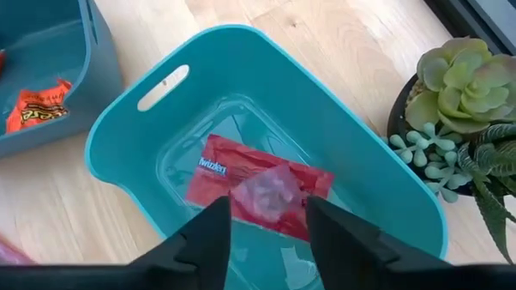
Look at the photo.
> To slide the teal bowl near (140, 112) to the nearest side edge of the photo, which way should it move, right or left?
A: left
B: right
A
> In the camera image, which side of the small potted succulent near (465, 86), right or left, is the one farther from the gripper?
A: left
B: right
B
